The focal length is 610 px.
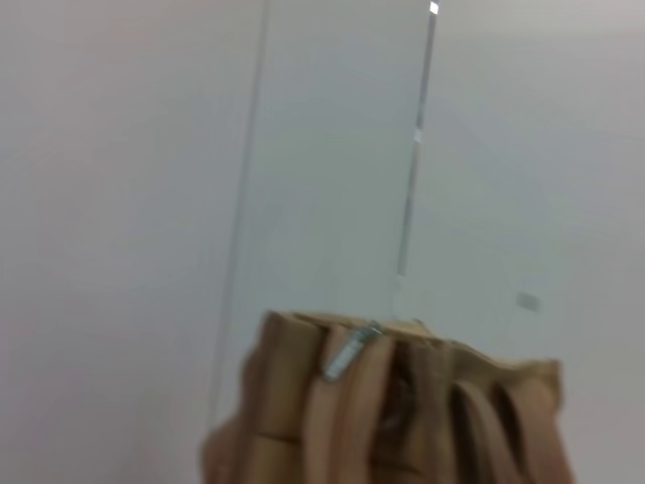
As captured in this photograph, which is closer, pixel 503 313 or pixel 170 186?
pixel 170 186

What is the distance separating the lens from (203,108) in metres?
0.625

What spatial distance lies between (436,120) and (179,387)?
59.0 centimetres

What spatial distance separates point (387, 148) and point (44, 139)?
1.823 ft

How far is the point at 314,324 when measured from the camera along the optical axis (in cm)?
30.4

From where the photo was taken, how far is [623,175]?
0.846 meters

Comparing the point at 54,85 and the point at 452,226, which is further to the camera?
the point at 452,226

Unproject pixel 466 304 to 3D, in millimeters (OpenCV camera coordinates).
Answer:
(231, 91, 945)

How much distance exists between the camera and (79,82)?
513 mm

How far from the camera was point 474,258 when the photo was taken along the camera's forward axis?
94.3cm

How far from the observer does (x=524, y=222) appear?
2.982 feet

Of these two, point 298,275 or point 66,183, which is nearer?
point 66,183

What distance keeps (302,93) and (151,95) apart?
0.767ft

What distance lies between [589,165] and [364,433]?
0.720 m

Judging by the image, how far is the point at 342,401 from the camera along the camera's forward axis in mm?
282

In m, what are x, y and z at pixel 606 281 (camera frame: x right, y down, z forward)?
(0.398, 0.051, 0.850)

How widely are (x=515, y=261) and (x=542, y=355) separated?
0.139 metres

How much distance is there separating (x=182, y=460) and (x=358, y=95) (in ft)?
1.712

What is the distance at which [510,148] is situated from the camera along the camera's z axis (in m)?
0.925

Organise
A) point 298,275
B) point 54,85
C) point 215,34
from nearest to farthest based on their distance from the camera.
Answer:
point 54,85, point 215,34, point 298,275

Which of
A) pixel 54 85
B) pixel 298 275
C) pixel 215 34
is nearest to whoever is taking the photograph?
pixel 54 85

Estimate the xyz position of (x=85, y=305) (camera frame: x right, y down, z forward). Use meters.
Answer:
(-0.204, 0.054, 0.548)

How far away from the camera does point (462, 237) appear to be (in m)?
0.955
